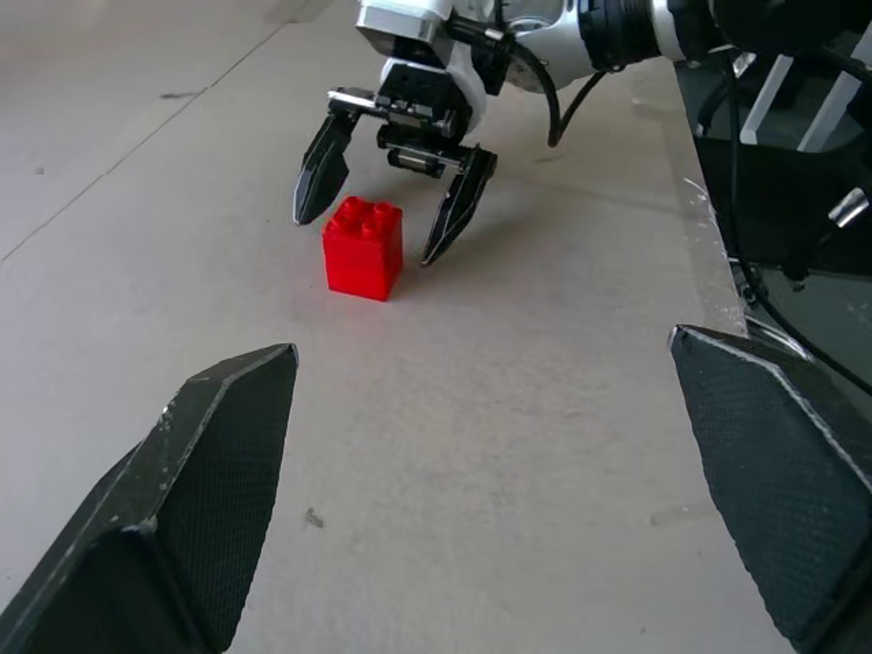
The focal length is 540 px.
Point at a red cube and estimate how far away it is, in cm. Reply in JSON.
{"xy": [363, 245], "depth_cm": 25.9}
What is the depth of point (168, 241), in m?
0.31
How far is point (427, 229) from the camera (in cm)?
32.6
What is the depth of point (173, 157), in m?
0.37
